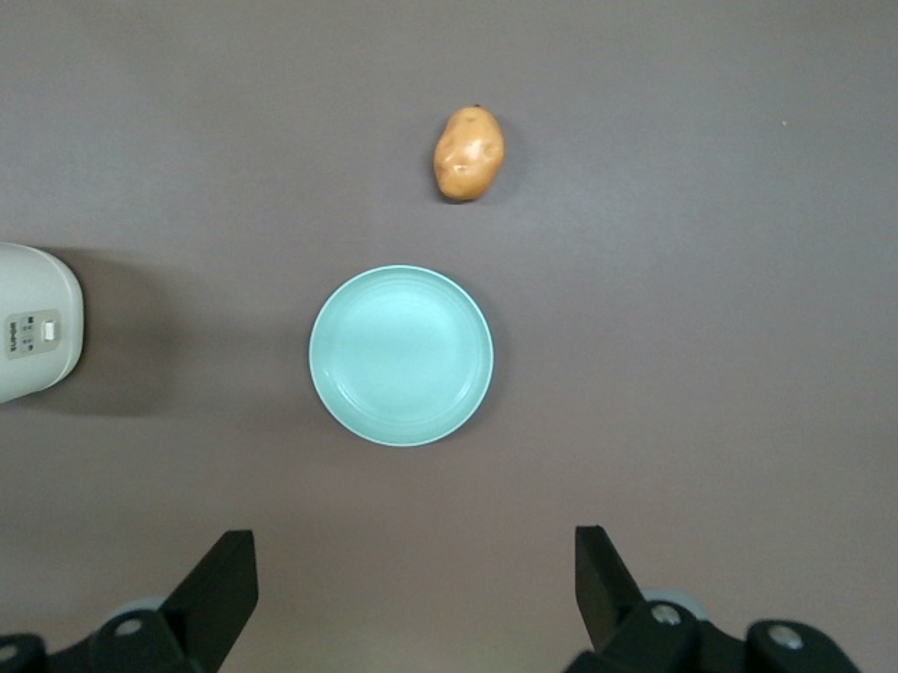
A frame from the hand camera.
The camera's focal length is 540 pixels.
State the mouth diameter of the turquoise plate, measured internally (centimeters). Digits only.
18
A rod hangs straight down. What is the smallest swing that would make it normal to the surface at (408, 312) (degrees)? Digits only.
2
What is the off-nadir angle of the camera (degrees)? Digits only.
8
